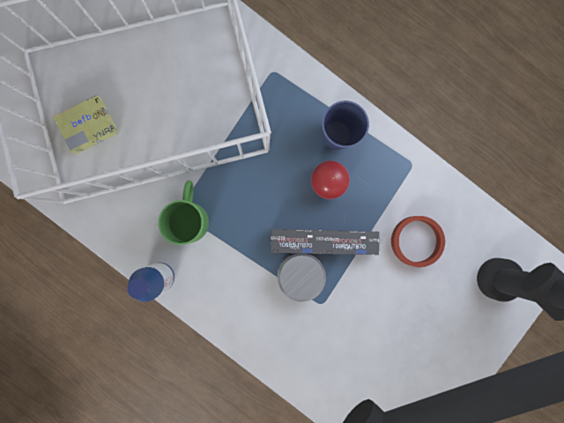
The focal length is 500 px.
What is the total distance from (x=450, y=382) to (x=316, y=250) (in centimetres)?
35.2

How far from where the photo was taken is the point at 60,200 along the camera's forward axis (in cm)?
87.8

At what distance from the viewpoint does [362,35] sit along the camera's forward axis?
1.571 m

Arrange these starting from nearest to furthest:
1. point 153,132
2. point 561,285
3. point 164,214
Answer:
1. point 561,285
2. point 164,214
3. point 153,132

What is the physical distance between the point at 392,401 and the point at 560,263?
1.320ft

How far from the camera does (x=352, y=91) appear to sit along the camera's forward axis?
929 millimetres

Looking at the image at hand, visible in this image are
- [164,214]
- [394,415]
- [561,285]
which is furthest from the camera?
[164,214]

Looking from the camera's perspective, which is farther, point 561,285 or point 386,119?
point 386,119

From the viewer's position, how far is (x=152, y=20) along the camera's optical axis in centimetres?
90.6

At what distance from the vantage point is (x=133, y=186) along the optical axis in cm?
90.1

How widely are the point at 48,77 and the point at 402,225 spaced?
0.690 meters

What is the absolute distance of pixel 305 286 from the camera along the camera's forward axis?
880 mm

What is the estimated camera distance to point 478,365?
3.037 feet

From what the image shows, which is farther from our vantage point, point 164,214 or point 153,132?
point 153,132

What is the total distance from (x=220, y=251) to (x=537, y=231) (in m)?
1.128

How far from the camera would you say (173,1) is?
2.797ft

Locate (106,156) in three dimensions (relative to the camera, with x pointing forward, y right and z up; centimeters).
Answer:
(90.7, -31.7, 9.9)

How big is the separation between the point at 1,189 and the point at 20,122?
2.371 ft

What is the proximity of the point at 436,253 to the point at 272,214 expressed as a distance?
304 mm

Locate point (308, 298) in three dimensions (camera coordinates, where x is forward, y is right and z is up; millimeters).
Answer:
(879, 47, -152)

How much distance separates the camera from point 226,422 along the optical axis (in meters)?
1.523

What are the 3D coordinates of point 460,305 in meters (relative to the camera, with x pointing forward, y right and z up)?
(0.927, 0.329, -0.173)
